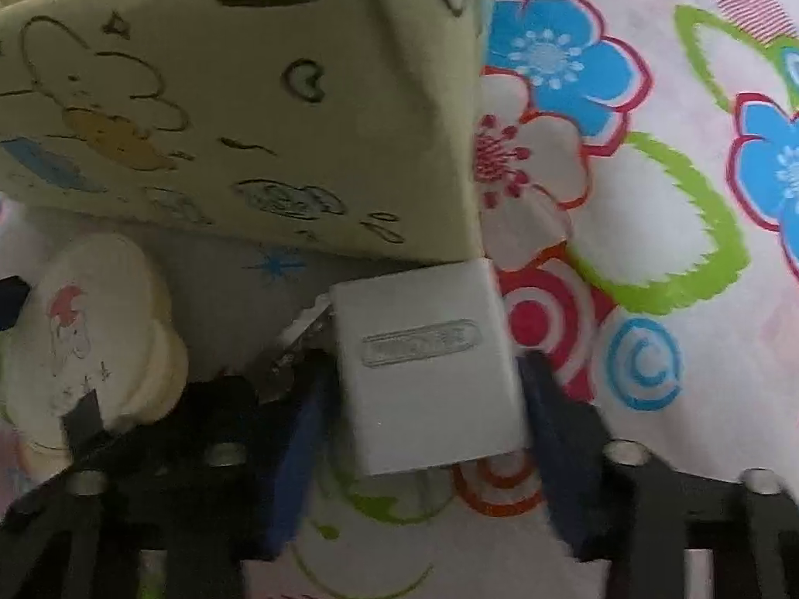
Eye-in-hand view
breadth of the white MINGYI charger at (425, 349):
4.0 centimeters
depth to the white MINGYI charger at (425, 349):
10.6 centimeters
